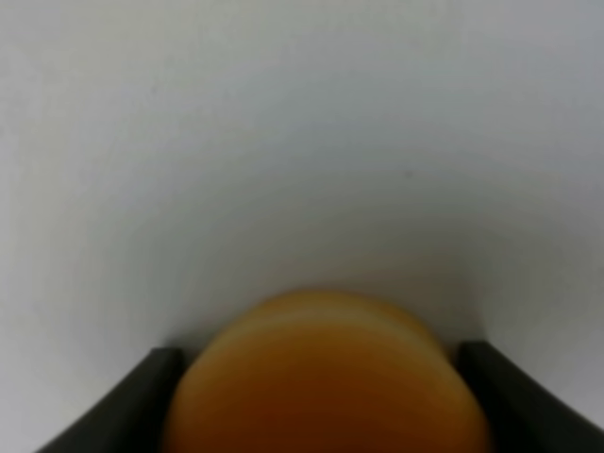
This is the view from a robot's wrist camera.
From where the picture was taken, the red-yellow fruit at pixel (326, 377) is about 8.6 cm away.
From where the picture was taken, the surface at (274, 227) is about 11.1 cm away.
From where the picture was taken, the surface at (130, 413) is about 9.0 cm away.
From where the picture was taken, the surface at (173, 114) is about 10.4 cm away.
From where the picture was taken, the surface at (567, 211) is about 10.8 cm away.
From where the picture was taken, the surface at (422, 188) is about 10.7 cm away.
